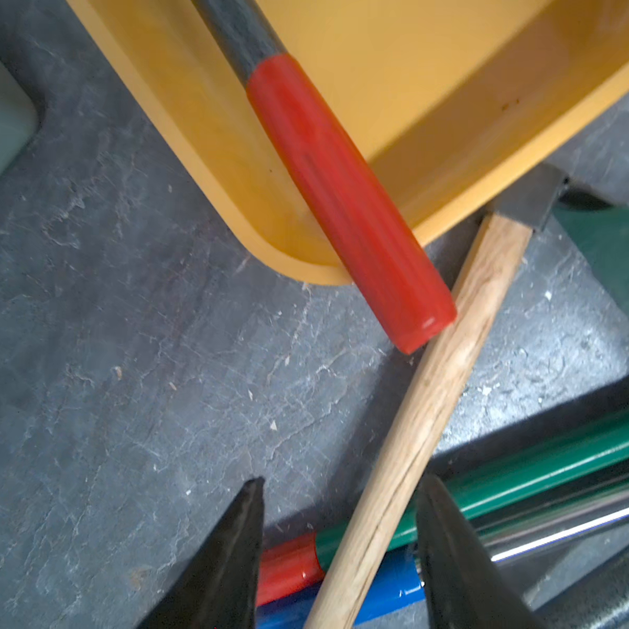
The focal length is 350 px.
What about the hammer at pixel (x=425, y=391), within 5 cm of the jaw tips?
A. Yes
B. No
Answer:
B. No
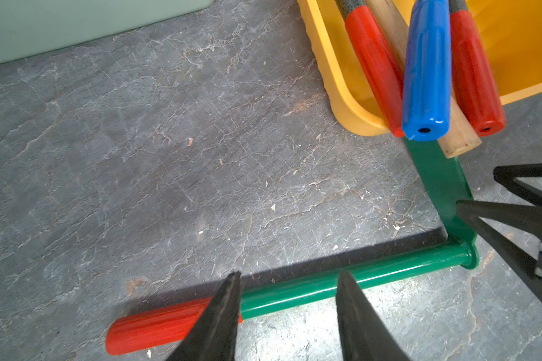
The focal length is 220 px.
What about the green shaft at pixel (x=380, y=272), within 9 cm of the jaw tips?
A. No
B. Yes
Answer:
A. No
